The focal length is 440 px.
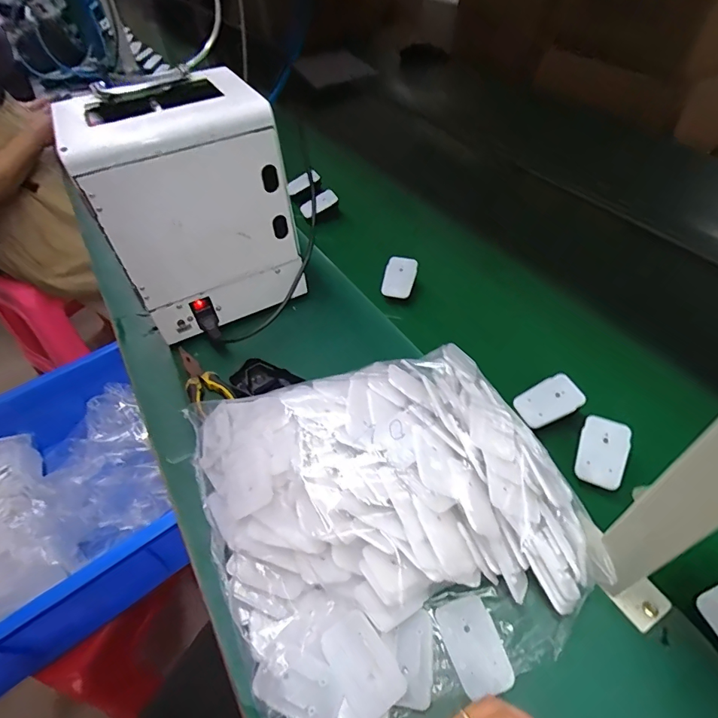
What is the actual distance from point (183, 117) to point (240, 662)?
496 mm

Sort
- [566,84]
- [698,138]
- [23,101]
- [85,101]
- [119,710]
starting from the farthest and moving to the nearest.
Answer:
[566,84], [698,138], [23,101], [119,710], [85,101]

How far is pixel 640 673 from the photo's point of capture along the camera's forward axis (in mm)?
347

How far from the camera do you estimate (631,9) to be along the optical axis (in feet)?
3.883

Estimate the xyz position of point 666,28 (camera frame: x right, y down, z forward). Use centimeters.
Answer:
(80.1, -86.0, 113.9)

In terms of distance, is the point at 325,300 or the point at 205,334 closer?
the point at 205,334

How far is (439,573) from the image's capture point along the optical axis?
13.95 inches

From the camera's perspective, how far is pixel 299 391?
43.0 centimetres

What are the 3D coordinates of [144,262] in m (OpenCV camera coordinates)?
(-0.258, -0.116, 0.526)

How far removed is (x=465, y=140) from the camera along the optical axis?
163.9cm

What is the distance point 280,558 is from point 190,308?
34.2cm

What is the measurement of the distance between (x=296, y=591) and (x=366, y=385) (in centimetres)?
19.0

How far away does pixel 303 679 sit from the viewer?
0.345 meters

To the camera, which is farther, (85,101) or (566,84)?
(566,84)

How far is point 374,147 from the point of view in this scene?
1.514 m

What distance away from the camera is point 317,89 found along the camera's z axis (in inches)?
48.26

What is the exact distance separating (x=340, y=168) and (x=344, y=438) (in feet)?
4.359

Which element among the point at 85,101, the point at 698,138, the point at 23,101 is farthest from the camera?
the point at 698,138

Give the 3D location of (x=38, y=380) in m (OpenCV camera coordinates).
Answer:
(-0.531, 0.035, 0.729)

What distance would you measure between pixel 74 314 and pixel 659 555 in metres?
1.674

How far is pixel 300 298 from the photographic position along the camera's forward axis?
644 millimetres

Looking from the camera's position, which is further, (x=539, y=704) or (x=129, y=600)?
(x=129, y=600)

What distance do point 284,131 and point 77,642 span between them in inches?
48.00
